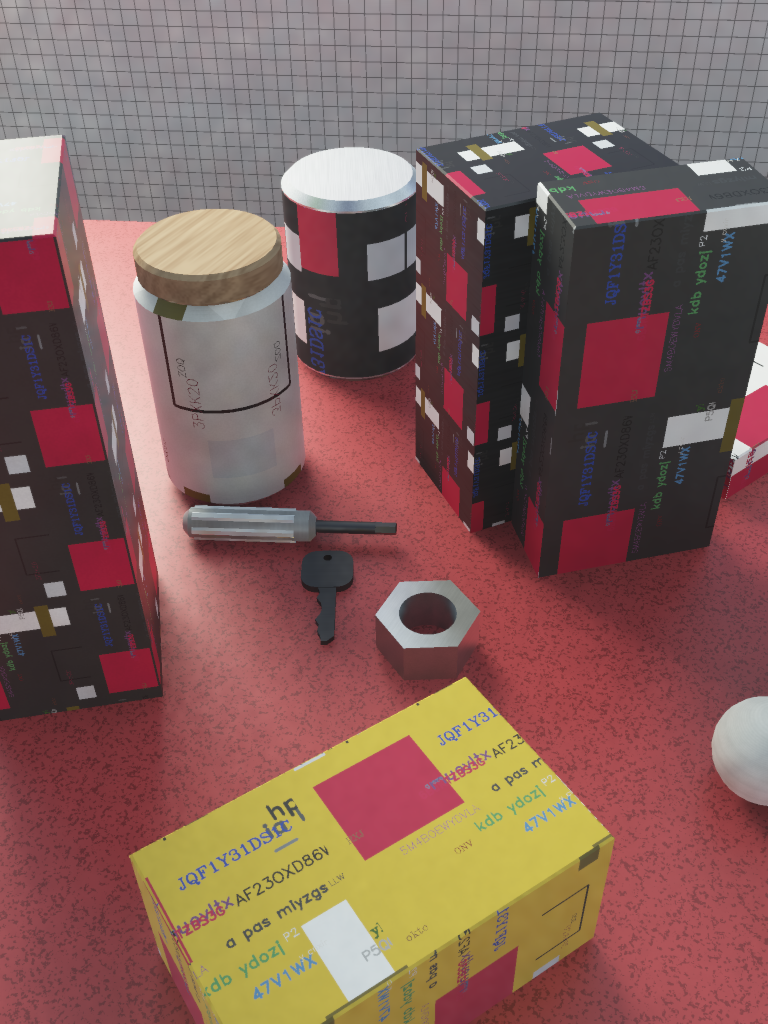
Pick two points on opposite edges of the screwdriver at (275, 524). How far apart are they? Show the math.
True span: about 10.1 cm
Opposite edges: (183, 522), (396, 528)
Span in pixels = sqrt((396 - 183)^2 + (528 - 522)^2) = 213 px
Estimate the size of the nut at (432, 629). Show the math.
True span: about 4.3 cm
Opposite edges: (376, 631), (478, 628)
Span in pixels = sqrt((478 - 376)^2 + (631 - 628)^2) = 102 px
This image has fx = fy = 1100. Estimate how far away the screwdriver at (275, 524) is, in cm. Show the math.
Distance from the camera = focal length * true span / span in pixels = 1100 * 10.1 / 213 = 52.2 cm
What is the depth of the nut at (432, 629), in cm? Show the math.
Distance from the camera = focal length * true span / span in pixels = 1100 * 4.3 / 102 = 46.4 cm
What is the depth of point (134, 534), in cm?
43.1
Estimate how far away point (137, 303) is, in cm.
49.1
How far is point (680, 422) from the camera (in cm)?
46.6
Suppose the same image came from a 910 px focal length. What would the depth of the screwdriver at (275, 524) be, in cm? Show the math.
Distance from the camera = focal length * true span / span in pixels = 910 * 10.1 / 213 = 43.2 cm
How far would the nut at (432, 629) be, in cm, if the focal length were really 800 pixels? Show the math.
Distance from the camera = focal length * true span / span in pixels = 800 * 4.3 / 102 = 33.7 cm
